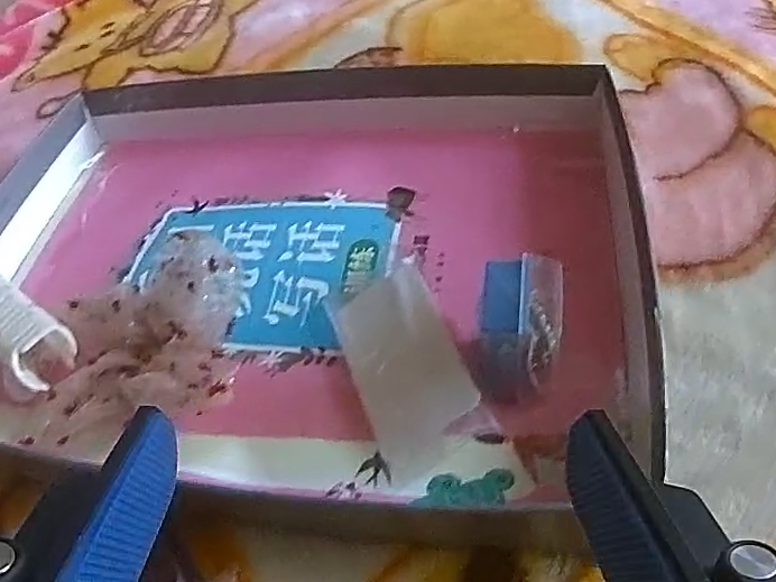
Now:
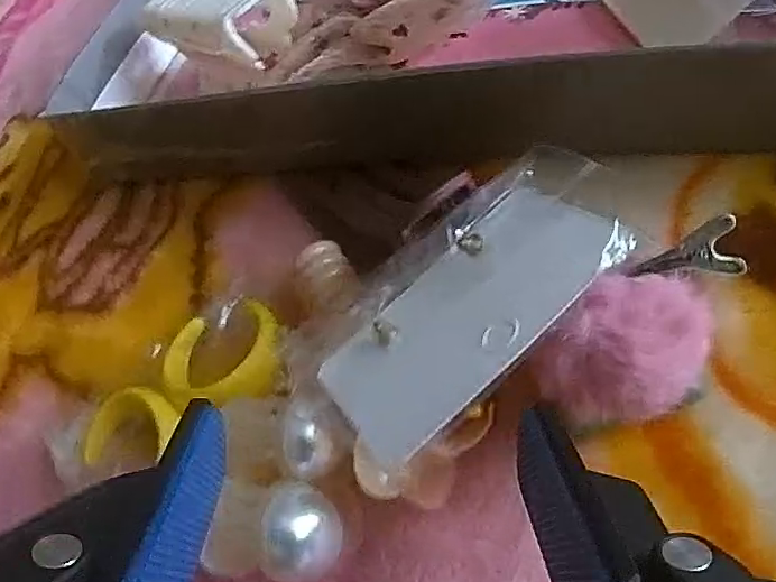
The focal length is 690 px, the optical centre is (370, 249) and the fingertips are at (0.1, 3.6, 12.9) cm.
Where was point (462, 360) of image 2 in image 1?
out of view
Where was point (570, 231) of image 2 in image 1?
out of view
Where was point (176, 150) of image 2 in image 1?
out of view
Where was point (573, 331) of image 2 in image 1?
out of view
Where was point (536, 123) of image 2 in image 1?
[254, 517]
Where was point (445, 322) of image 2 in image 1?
out of view
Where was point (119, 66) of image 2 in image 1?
out of view
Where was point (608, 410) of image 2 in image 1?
out of view
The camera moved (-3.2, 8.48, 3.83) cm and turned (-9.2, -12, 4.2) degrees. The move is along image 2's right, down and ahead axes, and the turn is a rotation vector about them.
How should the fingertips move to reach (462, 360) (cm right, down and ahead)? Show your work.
In image 1: out of view, so can't triangulate
Estimated depth ≈ 12.6 cm
Right of the camera = (x − centre x) × depth ÷ focal length = (462 − 370) × 12.6 ÷ 690 = 1.7 cm
Down from the camera = (y − centre y) × depth ÷ focal length = (360 − 249) × 12.6 ÷ 690 = 2.0 cm
From the fingertips = (right, down, depth) − fingertips = (1.7, 2.0, 12.6) − (0.1, 3.6, 12.9) = (1.6, -1.6, -0.3) cm
Between the fingers? maybe
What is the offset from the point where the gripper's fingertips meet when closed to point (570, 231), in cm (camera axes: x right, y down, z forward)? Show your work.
In image 1: out of view, so can't triangulate
Estimated depth ≈ 13.1 cm
Right of the camera = (x − centre x) × depth ÷ focal length = (570 − 370) × 13.1 ÷ 690 = 3.8 cm
Down from the camera = (y − centre y) × depth ÷ focal length = (231 − 249) × 13.1 ÷ 690 = -0.3 cm
From the fingertips = (right, down, depth) − fingertips = (3.8, -0.3, 13.1) − (0.1, 3.6, 12.9) = (3.7, -3.9, 0.2) cm
Between the fingers? no
